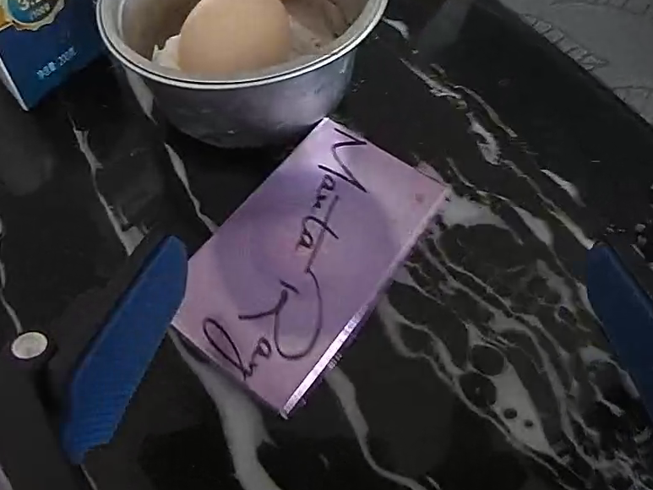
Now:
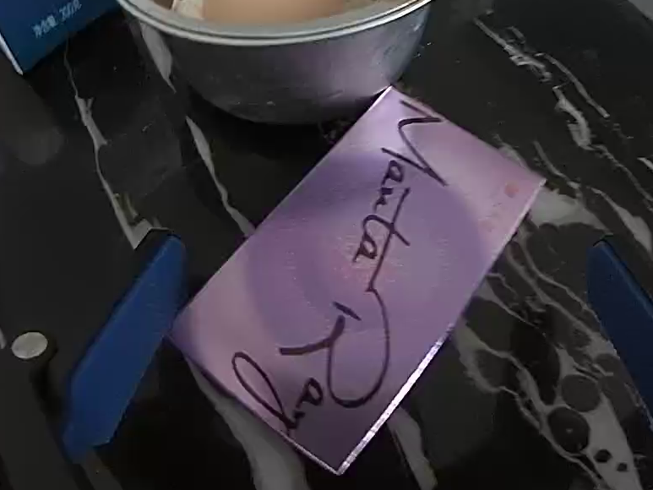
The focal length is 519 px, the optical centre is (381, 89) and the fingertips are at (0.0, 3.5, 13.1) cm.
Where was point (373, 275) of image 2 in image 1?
[310, 260]
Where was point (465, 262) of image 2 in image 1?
[381, 252]
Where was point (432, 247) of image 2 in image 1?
[355, 241]
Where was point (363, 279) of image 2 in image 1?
[302, 263]
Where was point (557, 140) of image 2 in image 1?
[468, 157]
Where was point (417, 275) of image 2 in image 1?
[344, 261]
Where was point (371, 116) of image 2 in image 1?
[310, 140]
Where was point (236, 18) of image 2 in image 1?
[203, 67]
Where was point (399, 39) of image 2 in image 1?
[330, 79]
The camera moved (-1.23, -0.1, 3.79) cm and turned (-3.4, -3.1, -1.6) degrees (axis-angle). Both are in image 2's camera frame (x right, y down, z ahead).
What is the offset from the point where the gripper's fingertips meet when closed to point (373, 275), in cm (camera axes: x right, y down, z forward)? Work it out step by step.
Match in image 1: (310, 260)
Lens distortion: small
Corrected for the turn = (310, 260) rotated by (3.4, 3.1, 1.6) degrees = (335, 224)
Shift in y = 224 − 275 = -51 px
Pixels from centre = 224 − 89 = 135 px
Depth = (focal length × move down − pixels from centre × move ahead) ÷ shift = (519 × (-0.1) − 135 × 3.79) ÷ (-51) = (-51.9 − 511.65) ÷ (-51) = -563.55 ÷ (-51) = 11.0 cm
Right of the camera ≈ -0.2 cm
Down from the camera ≈ 4.2 cm
Offset = (right, down, depth) − fingertips = (-0.2, 4.2, 11.0) − (0.0, 3.5, 13.1) = (-0.2, 0.7, -2.1) cm
Between the fingers? yes
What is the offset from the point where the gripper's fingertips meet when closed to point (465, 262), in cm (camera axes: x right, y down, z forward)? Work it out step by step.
Match in image 1: (381, 252)
Lens distortion: small
Corrected for the turn = (381, 252) rotated by (3.4, 3.1, 1.6) degrees = (405, 219)
Shift in x = 405 − 465 = -60 px
Pixels from centre = 405 − 381 = 24 px
Depth = (focal length × move right − pixels from centre × move ahead) ÷ shift = (519 × (-1.23) − 24 × 3.79) ÷ (-60) = (-638.37 − 90.96) ÷ (-60) = -729.33 ÷ (-60) = 12.2 cm
Right of the camera ≈ 2.1 cm
Down from the camera ≈ 4.3 cm
Offset = (right, down, depth) − fingertips = (2.1, 4.3, 12.2) − (0.0, 3.5, 13.1) = (2.1, 0.8, -0.9) cm
Between the fingers? maybe
